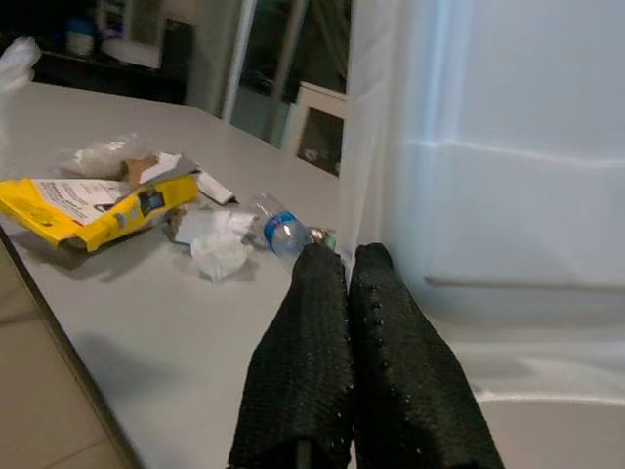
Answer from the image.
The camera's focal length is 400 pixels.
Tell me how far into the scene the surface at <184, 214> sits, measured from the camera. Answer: 46.2 centimetres
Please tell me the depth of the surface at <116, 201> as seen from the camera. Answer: 43.5 centimetres
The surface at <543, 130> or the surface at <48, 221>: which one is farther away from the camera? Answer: the surface at <48, 221>
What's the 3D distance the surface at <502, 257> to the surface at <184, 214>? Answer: 41.5 centimetres
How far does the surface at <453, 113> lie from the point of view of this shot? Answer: 9.7 centimetres
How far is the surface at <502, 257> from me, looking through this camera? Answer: 9.7 centimetres
